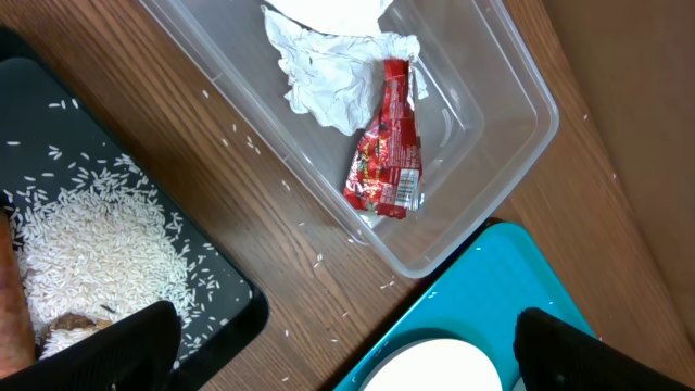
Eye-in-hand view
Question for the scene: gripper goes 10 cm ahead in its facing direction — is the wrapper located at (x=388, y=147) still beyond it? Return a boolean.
true

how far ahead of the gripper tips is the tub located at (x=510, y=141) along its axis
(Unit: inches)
about 8.7 in

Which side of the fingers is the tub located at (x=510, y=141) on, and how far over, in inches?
5.5 in right

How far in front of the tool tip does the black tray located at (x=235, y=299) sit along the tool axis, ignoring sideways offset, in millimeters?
about 160 mm

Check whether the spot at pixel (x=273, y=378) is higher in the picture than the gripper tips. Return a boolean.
false

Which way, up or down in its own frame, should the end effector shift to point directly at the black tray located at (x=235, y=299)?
down

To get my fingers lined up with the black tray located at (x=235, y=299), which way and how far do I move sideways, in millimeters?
96 mm left

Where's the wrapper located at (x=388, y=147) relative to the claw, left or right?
right

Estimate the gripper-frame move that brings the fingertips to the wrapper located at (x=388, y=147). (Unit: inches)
1.4 in right, 1.0 in down, 8.9 in forward

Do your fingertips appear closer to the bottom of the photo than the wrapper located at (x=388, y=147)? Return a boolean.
true

